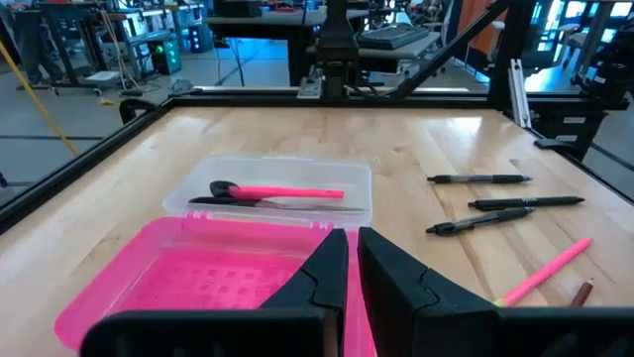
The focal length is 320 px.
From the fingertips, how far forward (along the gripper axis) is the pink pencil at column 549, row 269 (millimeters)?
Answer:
Around 153 millimeters.
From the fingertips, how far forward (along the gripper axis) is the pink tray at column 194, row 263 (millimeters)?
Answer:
Around 160 millimeters.
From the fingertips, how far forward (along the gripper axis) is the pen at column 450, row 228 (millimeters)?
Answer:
Around 208 millimeters.
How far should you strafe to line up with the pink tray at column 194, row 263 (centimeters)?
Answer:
Left by 12.9 centimeters.
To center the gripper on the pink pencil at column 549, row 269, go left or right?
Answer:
Right.
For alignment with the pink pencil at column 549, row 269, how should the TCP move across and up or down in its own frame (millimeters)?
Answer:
Right by 202 millimeters, down by 120 millimeters.
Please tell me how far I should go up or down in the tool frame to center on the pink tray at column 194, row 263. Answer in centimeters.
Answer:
Down by 12.0 centimeters.
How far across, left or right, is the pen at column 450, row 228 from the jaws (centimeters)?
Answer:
Right by 12.9 centimeters.
